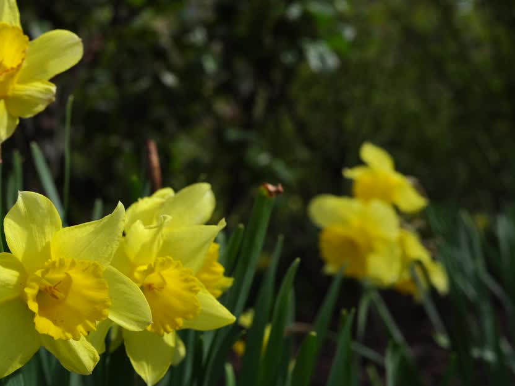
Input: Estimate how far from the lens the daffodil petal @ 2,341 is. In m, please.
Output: 0.487 m
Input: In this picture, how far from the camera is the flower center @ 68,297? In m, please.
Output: 0.488 m
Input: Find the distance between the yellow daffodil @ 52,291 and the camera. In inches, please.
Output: 19.4 in
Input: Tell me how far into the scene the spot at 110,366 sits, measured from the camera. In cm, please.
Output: 56.6 cm
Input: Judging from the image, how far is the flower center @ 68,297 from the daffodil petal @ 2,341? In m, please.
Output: 0.036 m
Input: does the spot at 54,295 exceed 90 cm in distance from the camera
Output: no
